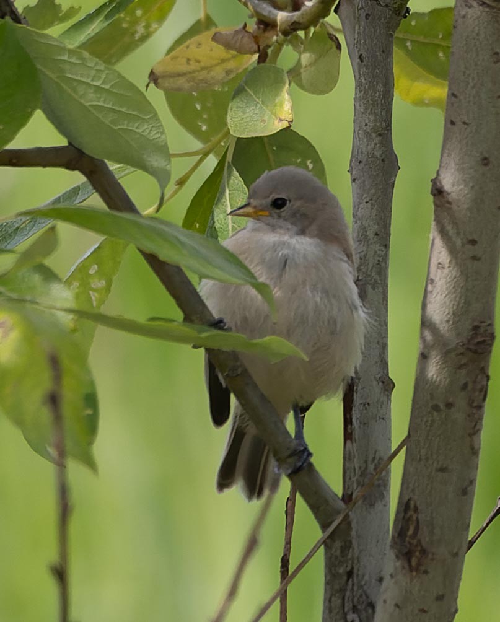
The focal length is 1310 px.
(1) I'd like to know the distance between the bird @ x=304, y=313 and the yellowing leaf @ x=197, y=64.
(A) 90 mm
(B) 484 mm
(C) 276 mm
(D) 158 mm
Solution: A
(2) Not the pixel distance, the real one: how far is point x=217, y=72 from point x=22, y=481?
(A) 112 mm
(B) 229 mm
Solution: B
(3) how far away is the bird @ x=304, y=313 from the camera in this shot
(A) 400 mm
(B) 696 mm
Solution: A
(4) what is distance between point x=87, y=85 and point x=484, y=315
(A) 47 mm
(B) 97 mm
Solution: B
(5) Estimate the distance between the camera and the yellowing leaf @ x=197, y=64.
(A) 346 mm
(B) 180 mm
Solution: A
(6) Say which is nearer to the lens: point x=484, y=315 or point x=22, y=481.
(A) point x=22, y=481
(B) point x=484, y=315
Solution: B
(7) Looking at this photo, is point x=87, y=85 farther from the camera than point x=217, y=72?
(A) No
(B) Yes
Solution: A
